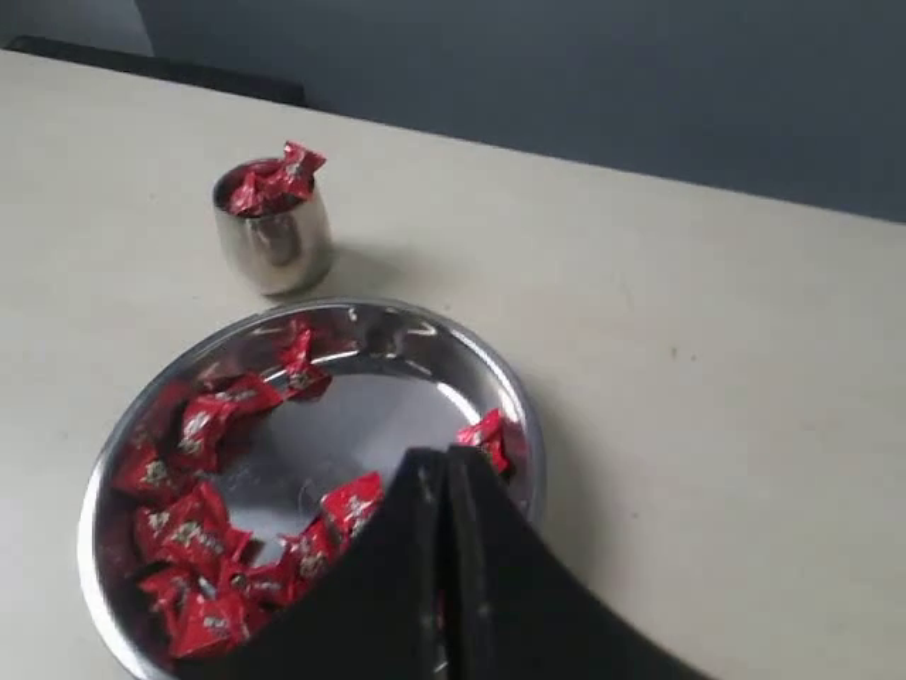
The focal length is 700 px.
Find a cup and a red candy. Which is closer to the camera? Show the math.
Cup: at (281, 251), depth ≈ 45.7 cm
Red candy: at (486, 435), depth ≈ 39.5 cm
Comparison: 39.5 < 45.7
Closer: red candy
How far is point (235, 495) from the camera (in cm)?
39.4
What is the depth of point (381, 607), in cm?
7.0
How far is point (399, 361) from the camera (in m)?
0.448
